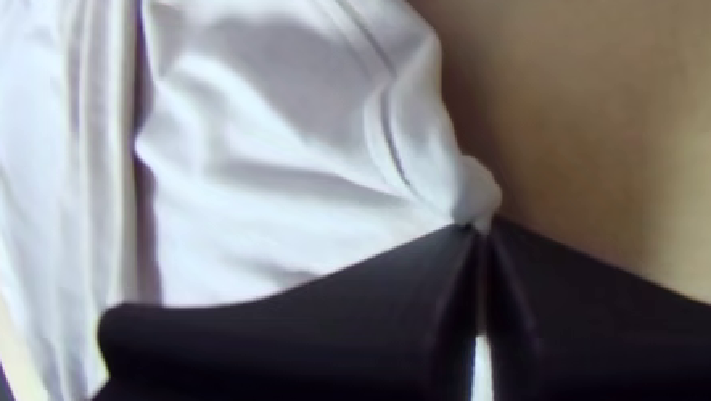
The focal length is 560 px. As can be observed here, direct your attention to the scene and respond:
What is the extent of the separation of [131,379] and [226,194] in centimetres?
14.7

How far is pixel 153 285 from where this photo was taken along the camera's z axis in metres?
0.249

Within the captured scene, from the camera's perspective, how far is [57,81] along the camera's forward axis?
299mm

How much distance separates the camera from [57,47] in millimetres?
295

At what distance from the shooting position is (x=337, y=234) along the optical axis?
16.2 cm

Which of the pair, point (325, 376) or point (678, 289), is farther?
point (678, 289)

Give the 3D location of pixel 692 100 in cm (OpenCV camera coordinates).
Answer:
(7.6, -2.1, 10.7)

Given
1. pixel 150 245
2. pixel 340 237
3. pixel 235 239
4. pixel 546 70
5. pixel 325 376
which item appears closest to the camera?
pixel 325 376

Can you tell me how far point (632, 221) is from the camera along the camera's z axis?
0.400 feet

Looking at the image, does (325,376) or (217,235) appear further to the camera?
(217,235)

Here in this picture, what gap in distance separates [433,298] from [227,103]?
13.5 cm

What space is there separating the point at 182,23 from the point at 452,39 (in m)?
0.113

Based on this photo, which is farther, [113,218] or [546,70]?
[113,218]

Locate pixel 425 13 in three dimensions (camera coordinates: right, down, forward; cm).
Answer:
(1.9, -5.2, 14.7)

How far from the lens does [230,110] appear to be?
7.12 inches

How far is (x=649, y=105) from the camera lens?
11.4 centimetres

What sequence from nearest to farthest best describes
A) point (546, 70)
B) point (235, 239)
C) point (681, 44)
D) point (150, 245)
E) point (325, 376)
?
point (325, 376) < point (681, 44) < point (546, 70) < point (235, 239) < point (150, 245)

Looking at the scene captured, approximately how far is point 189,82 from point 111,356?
0.165 m

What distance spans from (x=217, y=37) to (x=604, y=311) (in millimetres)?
163

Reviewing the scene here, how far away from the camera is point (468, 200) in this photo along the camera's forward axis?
11.2 centimetres

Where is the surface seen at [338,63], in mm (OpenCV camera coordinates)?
(-5, -37, 150)

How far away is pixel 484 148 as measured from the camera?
144mm

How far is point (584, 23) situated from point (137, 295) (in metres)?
0.236
